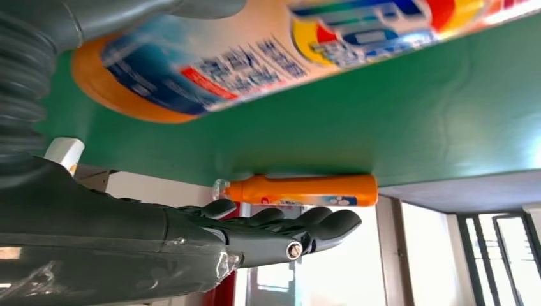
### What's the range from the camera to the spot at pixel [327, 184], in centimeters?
39.6 centimeters

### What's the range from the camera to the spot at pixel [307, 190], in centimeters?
39.7 centimeters

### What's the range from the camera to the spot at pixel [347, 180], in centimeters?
39.5 centimeters

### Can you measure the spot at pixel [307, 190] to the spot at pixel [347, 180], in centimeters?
5.9 centimeters

